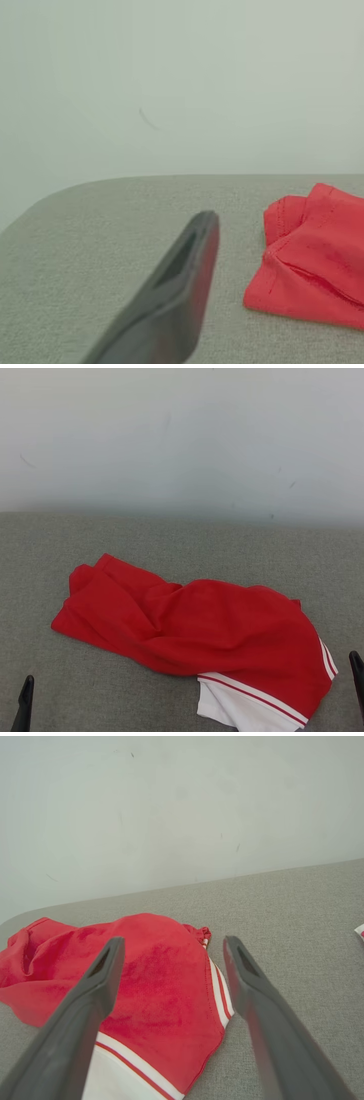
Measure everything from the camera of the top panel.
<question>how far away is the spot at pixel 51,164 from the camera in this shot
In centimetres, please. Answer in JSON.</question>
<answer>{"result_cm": 76.9}</answer>
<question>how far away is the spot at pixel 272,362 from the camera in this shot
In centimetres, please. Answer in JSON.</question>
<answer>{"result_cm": 27.8}</answer>
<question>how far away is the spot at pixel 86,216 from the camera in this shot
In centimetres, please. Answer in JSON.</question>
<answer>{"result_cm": 49.3}</answer>
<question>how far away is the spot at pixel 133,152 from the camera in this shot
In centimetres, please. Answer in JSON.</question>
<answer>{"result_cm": 73.4}</answer>
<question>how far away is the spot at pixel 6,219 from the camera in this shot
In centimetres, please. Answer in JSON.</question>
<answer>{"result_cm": 82.6}</answer>
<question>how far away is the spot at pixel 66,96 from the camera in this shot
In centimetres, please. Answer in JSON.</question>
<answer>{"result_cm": 71.8}</answer>
